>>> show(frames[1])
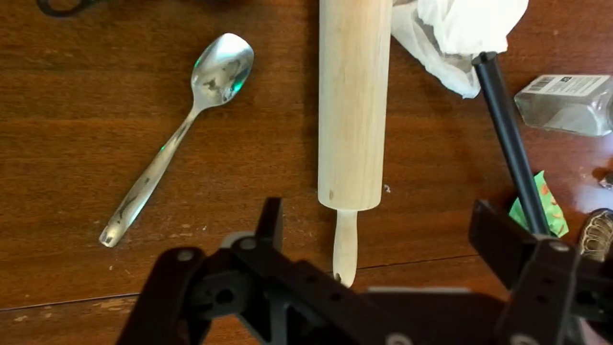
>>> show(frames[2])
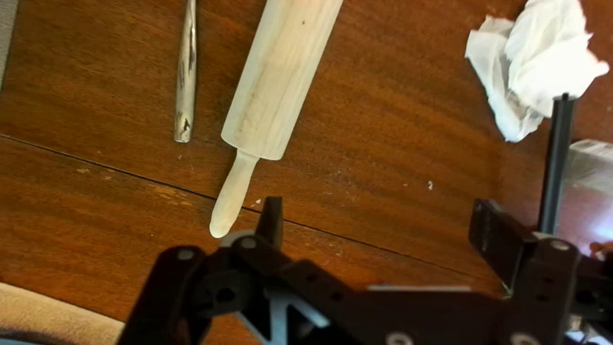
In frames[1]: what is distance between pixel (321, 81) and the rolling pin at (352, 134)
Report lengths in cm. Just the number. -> 5.0
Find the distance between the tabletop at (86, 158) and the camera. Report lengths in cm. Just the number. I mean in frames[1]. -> 28.5
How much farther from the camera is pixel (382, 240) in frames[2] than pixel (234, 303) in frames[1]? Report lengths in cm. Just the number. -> 29.2
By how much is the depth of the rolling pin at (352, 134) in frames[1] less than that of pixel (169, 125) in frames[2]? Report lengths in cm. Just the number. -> 4.4
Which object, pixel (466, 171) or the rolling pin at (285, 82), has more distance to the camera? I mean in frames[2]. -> pixel (466, 171)
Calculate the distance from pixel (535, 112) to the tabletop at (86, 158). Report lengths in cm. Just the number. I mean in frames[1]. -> 42.7
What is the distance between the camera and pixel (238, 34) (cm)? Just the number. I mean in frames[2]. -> 31.2
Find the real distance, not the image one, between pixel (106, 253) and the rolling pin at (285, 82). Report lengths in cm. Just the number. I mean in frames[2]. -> 24.1
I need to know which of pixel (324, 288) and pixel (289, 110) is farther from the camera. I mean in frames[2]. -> pixel (289, 110)
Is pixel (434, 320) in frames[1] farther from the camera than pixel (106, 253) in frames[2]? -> No.
